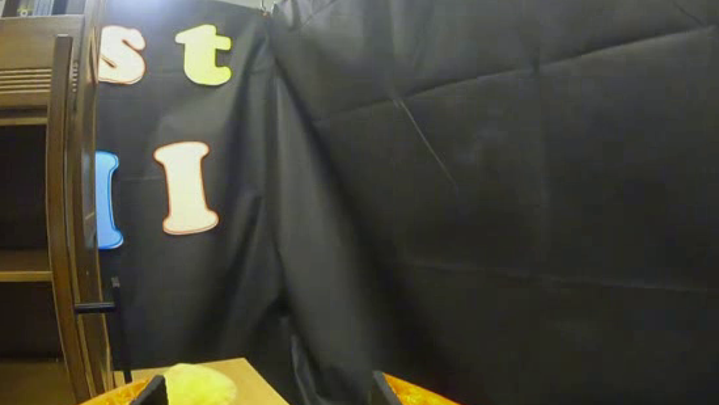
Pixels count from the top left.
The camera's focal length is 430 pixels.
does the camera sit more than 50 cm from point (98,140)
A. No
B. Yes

B

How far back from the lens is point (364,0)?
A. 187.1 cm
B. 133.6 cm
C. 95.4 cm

C

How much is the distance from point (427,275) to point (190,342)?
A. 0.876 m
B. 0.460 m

A

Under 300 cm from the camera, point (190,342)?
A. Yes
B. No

A

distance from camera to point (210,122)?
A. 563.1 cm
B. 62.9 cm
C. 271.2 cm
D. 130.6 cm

D

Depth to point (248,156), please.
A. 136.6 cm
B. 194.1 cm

A

